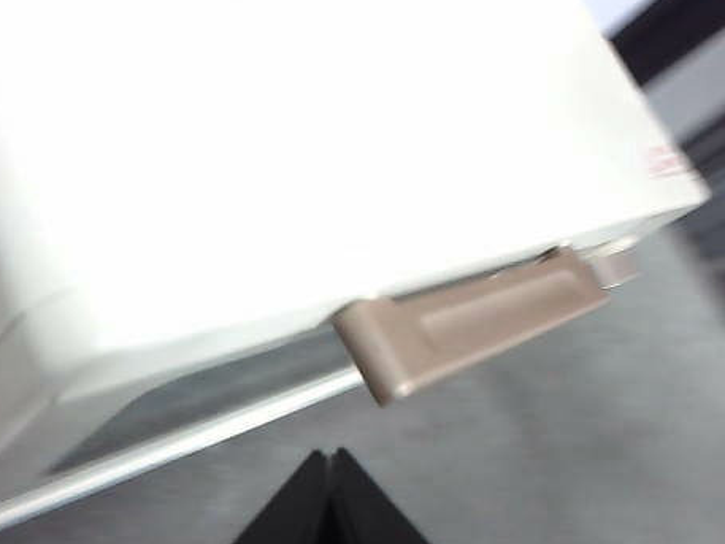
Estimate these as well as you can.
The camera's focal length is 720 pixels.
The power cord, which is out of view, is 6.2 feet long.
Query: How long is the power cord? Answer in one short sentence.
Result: The power cord is 6.2 feet long.
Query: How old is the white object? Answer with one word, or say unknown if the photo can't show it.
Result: Unknown
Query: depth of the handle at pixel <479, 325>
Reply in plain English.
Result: About 8.4 inches.
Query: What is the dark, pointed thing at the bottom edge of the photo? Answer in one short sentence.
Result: It is the tip of the gripper.
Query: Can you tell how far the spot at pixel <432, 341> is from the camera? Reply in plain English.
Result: Roughly 7.7 inches from the viewpoint.
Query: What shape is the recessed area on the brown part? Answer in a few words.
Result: A long, narrow rectangle
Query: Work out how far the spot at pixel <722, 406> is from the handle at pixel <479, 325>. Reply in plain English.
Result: About 26.2 inches, straight-line.
